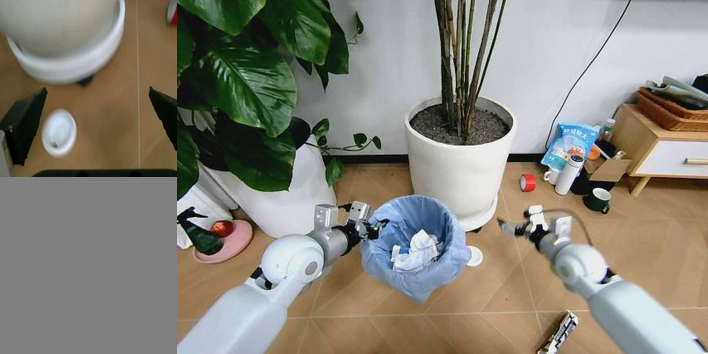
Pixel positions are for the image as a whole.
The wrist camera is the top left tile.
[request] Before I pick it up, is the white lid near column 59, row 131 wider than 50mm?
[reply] Yes
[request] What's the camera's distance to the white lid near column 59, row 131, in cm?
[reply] 33.3cm
